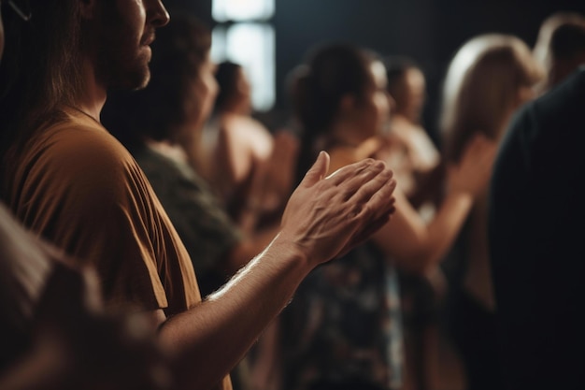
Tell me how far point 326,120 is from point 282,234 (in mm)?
1381

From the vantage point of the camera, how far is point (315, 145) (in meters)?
2.44

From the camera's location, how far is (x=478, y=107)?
2.60 metres

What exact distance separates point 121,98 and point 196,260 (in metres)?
0.47

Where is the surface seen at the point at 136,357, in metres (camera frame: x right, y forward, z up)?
(-0.11, 0.52, -0.11)

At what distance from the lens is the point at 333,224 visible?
1087 mm

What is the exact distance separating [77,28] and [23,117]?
0.15 metres

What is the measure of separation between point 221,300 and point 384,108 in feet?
5.28

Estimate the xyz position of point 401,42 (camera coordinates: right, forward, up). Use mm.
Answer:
(1185, 8141, 1658)

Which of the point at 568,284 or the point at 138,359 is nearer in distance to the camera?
the point at 138,359

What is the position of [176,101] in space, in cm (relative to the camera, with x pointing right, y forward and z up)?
(-31, 202, 25)

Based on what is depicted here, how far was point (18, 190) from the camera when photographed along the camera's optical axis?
99cm

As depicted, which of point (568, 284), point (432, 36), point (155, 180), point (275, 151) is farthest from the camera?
point (432, 36)

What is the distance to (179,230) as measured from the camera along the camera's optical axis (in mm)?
1918

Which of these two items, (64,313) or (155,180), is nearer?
(64,313)

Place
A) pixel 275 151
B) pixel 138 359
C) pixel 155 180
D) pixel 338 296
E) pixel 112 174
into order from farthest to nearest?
pixel 275 151 > pixel 338 296 > pixel 155 180 > pixel 112 174 > pixel 138 359

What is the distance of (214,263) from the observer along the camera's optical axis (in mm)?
1968

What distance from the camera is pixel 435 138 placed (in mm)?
7082

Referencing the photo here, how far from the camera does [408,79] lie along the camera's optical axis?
4.56 metres

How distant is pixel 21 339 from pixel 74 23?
62cm

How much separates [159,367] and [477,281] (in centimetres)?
213

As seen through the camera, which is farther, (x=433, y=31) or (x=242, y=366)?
(x=433, y=31)

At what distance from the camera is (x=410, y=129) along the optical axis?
4480 millimetres
